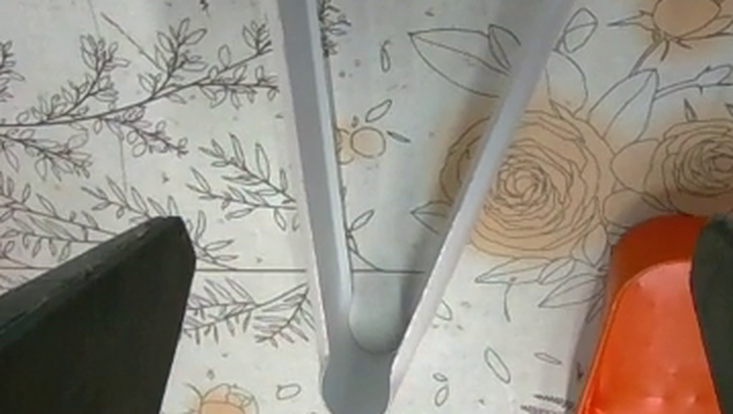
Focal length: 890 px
> Estimate how far from the lens the spot at (529, 390) is. I need it in millimetres. Answer in a sentence.
The spot at (529, 390) sits about 239 mm away.
> The spot at (201, 257) closer than the spot at (507, 102)? (yes/no)
no
> What depth does the camera see the spot at (460, 333) at? I need it in millimetres. Answer in a sentence.
The depth is 233 mm.
